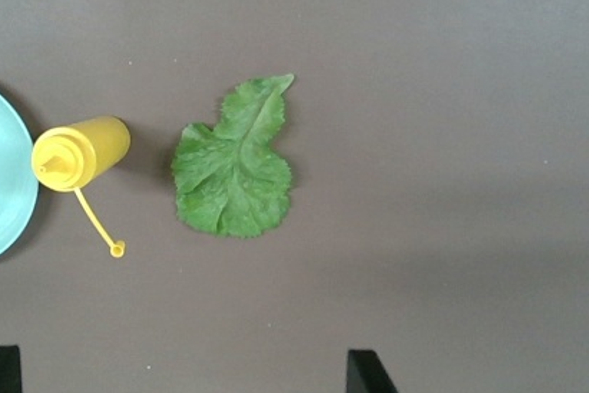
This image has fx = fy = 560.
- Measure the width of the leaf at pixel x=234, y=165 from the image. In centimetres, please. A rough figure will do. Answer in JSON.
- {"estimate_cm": 10}
